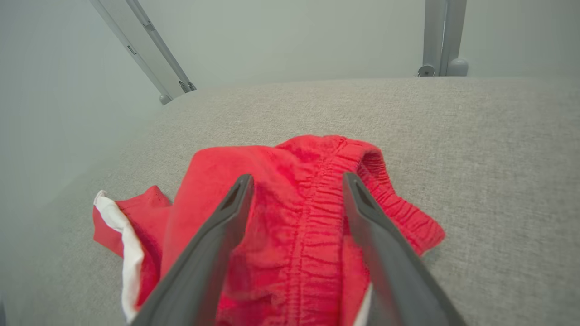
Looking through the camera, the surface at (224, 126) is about 0.31 m away.
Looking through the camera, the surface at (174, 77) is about 0.96 m away.
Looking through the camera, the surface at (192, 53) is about 0.84 m away.
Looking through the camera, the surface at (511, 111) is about 0.17 m away.
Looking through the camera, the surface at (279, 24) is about 0.60 m away.
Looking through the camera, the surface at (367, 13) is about 0.48 m away.
